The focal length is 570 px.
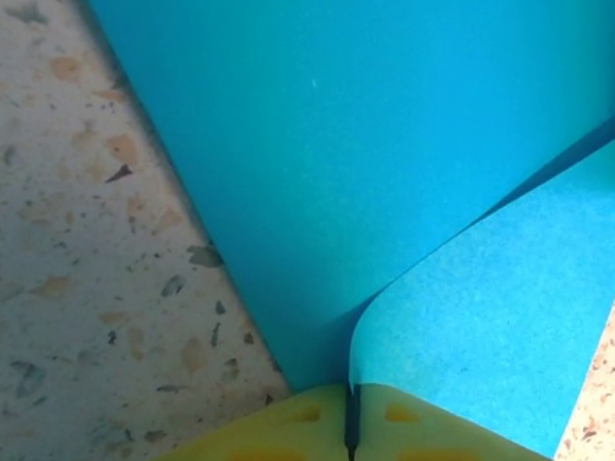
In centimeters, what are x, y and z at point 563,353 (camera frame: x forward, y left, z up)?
(11.1, -5.1, -2.5)

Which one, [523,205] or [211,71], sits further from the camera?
[523,205]

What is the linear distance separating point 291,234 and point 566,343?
64 mm

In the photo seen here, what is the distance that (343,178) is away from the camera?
84 millimetres

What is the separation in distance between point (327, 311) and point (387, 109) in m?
0.033

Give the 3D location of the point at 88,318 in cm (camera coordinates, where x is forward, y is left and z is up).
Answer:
(7.7, 2.9, -1.2)

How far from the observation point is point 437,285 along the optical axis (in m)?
0.095

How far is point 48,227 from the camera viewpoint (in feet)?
0.236

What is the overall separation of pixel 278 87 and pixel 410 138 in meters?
0.023

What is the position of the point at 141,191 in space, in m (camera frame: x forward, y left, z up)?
(0.075, 0.021, 0.005)

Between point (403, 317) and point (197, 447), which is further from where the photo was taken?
point (403, 317)

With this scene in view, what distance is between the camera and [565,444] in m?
0.120

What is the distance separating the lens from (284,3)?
74 millimetres

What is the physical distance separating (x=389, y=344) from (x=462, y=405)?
22mm

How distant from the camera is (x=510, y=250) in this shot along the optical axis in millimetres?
99

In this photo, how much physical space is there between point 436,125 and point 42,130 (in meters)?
0.055

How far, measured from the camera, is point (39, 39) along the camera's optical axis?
0.216 ft

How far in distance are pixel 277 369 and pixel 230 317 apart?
12 mm

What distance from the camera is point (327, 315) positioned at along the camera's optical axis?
0.089 metres

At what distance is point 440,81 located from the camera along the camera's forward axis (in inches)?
3.36
